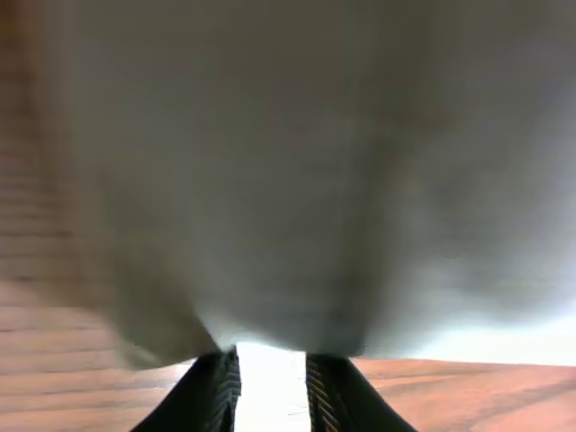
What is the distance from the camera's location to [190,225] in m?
0.073

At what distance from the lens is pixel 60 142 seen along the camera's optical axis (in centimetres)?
5.9

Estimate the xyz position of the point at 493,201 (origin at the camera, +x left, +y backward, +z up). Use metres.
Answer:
(-0.045, -0.087, 0.003)

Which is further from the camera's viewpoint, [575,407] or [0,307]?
[575,407]

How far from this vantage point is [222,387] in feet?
0.262

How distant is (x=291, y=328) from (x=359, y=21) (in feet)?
0.223

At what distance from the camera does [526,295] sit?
109 millimetres

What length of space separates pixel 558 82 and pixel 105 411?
125 mm

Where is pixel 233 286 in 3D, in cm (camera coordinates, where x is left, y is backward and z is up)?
(1.2, -8.4, -1.5)

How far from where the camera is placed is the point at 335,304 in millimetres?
94

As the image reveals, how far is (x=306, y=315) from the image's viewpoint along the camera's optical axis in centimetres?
9.4

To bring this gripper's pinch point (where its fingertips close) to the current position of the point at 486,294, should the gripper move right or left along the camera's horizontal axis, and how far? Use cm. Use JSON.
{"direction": "right", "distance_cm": 5.8}

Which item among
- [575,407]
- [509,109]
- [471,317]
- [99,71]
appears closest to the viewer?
[99,71]

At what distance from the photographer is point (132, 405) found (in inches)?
3.86

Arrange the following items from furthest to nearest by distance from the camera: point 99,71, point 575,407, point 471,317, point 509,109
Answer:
point 575,407 > point 471,317 > point 509,109 > point 99,71

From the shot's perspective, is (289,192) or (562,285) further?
(562,285)

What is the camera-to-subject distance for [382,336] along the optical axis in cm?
10.5

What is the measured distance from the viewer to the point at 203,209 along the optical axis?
0.072 metres

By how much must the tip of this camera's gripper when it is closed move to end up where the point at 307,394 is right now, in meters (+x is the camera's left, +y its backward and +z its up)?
(-0.010, -0.007, -0.013)

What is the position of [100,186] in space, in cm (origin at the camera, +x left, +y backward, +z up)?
(3.2, -6.5, 0.5)

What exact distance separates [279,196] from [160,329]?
41 millimetres

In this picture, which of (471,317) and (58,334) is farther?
(471,317)

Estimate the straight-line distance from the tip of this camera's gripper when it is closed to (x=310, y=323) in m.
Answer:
0.013

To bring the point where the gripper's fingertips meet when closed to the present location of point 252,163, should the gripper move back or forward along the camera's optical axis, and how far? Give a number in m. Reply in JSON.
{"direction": "back", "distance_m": 0.026}

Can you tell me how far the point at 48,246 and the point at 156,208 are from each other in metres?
0.021

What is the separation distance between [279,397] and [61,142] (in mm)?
87

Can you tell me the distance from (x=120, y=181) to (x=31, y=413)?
0.069 m
